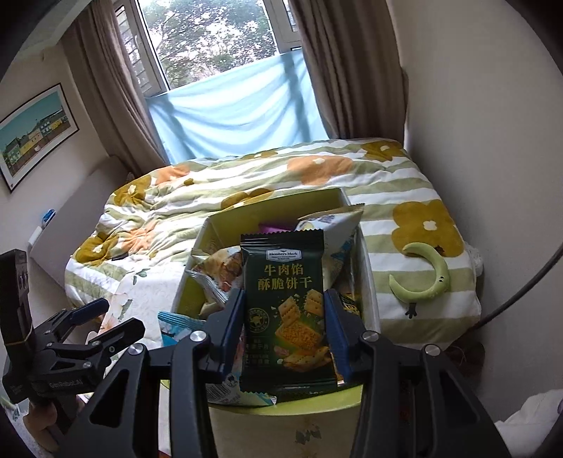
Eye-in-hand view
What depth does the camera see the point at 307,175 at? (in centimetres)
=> 87.9 cm
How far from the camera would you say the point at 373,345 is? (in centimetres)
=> 6.8 cm
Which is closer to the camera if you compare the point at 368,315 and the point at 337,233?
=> the point at 368,315
